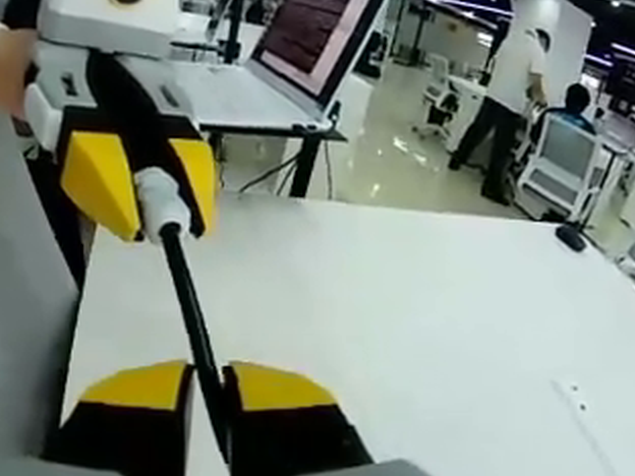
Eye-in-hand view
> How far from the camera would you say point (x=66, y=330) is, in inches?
Point (x=66, y=330) sits about 14.3 in away.
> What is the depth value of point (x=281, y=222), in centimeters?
Depth: 66.4 cm.
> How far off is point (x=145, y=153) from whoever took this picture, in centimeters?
That's 17.3 cm.
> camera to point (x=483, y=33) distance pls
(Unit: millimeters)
Roughly 4994 mm from the viewpoint.
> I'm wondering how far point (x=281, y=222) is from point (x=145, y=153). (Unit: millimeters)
Roughly 492 mm.
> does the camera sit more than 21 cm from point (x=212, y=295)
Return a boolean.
true
